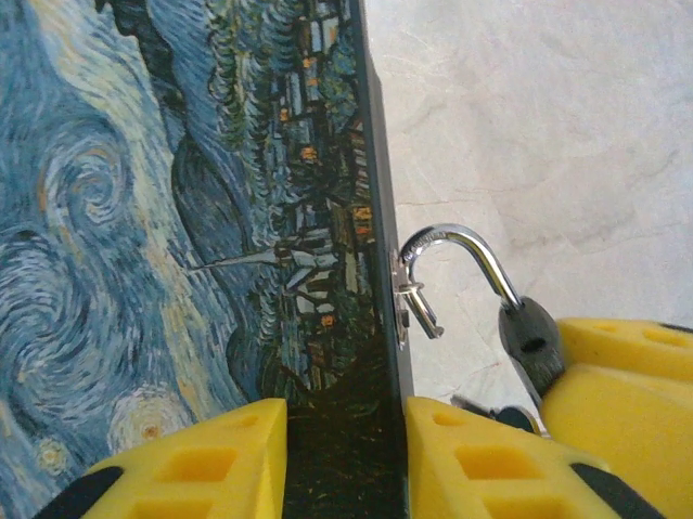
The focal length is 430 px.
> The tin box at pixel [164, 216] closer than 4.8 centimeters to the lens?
No
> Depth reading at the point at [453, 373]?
26.9 centimeters
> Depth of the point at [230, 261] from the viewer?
9.5 centimeters
